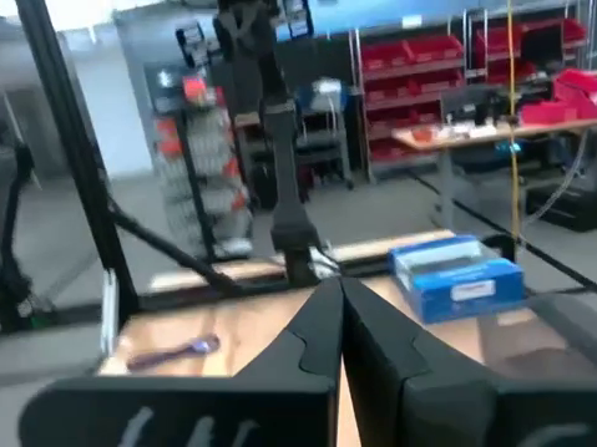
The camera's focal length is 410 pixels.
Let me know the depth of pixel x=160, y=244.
0.8 m

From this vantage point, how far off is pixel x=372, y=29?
3.9 m

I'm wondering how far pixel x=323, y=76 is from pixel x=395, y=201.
1.5 m

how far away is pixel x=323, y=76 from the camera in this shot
4.2 m

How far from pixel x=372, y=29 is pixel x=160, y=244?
3.8 m

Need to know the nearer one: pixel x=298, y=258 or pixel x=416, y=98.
pixel x=298, y=258

